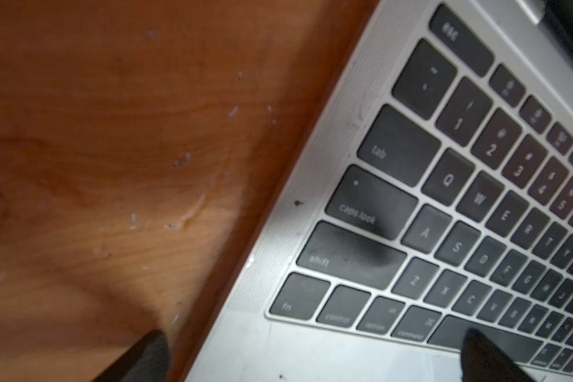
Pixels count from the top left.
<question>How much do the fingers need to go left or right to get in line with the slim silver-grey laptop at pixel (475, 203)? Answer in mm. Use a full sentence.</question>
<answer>In the left-right direction, the slim silver-grey laptop at pixel (475, 203) is displaced from the claw by 63 millimetres to the right.</answer>
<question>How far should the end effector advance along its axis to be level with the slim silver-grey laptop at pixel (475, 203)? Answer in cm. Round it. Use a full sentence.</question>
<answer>For the fingertips to be even with the slim silver-grey laptop at pixel (475, 203), the arm must advance 3 centimetres.</answer>
